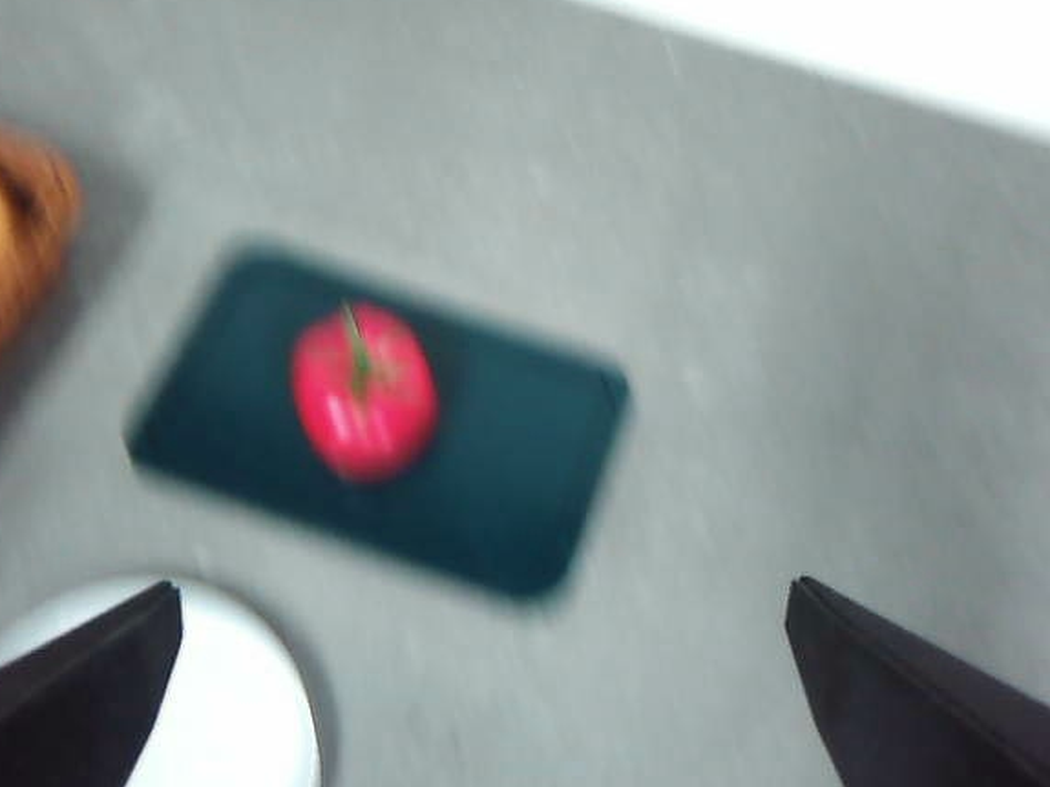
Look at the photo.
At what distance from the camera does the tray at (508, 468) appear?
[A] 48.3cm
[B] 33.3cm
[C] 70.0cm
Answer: [A]
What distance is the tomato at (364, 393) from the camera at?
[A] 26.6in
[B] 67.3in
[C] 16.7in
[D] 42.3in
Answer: [C]
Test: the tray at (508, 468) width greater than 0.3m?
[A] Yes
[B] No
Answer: [B]
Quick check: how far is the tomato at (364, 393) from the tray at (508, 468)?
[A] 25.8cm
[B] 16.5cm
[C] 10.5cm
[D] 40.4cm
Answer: [C]
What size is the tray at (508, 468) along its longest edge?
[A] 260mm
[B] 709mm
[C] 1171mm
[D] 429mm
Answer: [A]
